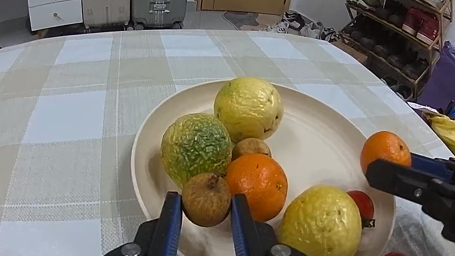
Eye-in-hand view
In a mirrored copy of the camera image, which side of the small brown fruit at column 206, row 195 would the tomato at column 366, row 208 appear on: left or right?
[A] left
[B] right

A

To slide the small brown fruit at column 206, row 195 away from the tomato at column 366, row 208, which way should I push it, left or right, from the camera's view?
[A] right
[B] left

B

